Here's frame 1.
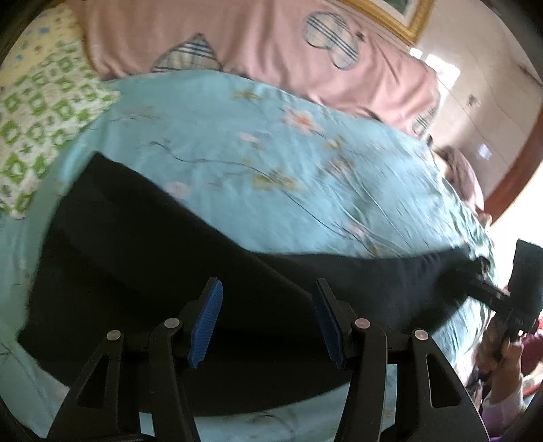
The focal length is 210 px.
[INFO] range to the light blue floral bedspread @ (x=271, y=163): 34.1 centimetres
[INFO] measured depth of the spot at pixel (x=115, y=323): 13.4 centimetres
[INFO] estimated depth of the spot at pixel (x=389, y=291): 24.0 centimetres
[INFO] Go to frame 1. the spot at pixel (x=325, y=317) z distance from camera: 9.1 centimetres
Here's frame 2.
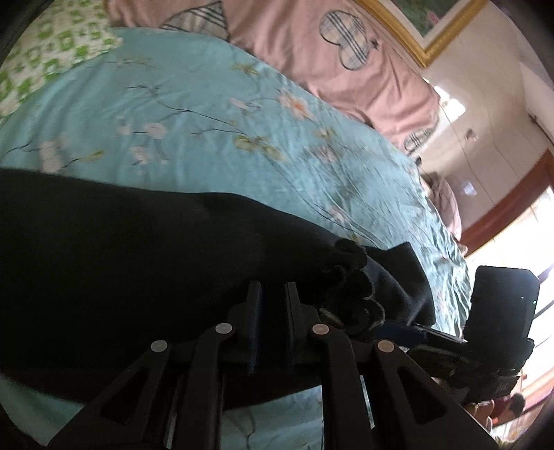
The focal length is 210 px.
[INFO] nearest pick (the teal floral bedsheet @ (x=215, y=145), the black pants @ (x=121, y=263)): The black pants
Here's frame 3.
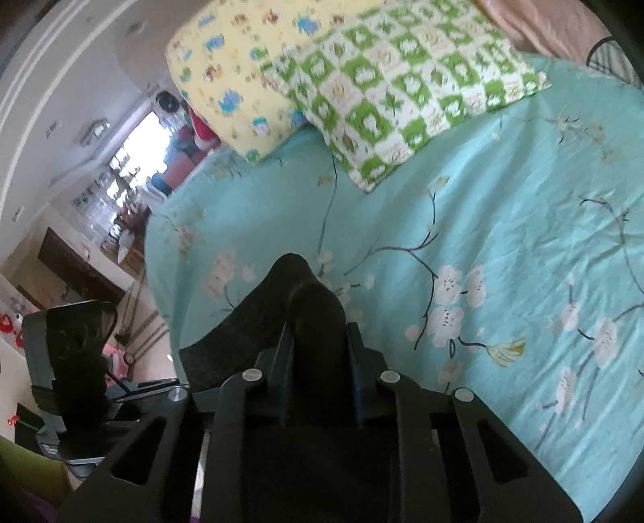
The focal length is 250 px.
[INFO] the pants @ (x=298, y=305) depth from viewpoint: 13.4 centimetres
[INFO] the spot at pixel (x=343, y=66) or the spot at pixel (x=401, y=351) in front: The spot at pixel (x=401, y=351)
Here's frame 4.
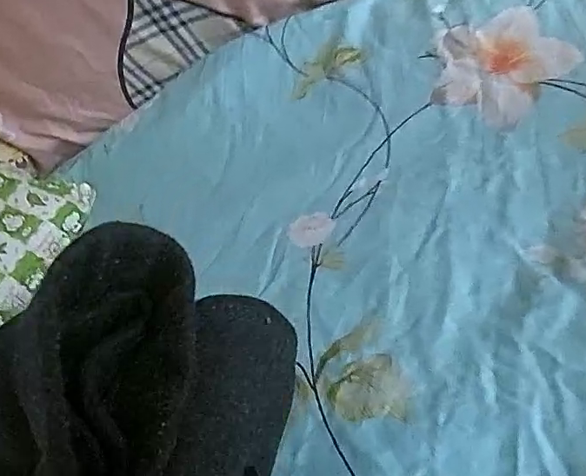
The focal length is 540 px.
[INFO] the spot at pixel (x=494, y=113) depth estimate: 30.3 centimetres
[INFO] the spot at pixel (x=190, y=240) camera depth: 39.4 centimetres
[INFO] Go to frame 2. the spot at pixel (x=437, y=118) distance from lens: 65.8 centimetres
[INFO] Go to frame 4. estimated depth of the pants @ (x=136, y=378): 10.6 centimetres
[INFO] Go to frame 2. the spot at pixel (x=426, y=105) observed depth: 59.9 centimetres
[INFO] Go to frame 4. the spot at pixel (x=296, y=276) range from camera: 30.8 centimetres
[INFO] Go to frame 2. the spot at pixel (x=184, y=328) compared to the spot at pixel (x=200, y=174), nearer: The spot at pixel (x=184, y=328)
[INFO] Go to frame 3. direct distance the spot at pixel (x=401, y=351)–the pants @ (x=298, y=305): 7.7 centimetres
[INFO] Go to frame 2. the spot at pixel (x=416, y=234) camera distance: 37.2 centimetres
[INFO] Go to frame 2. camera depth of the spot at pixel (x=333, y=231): 26.6 centimetres
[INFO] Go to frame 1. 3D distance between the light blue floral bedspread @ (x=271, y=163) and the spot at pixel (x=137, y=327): 30.3 centimetres
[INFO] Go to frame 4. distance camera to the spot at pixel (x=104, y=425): 9.5 centimetres
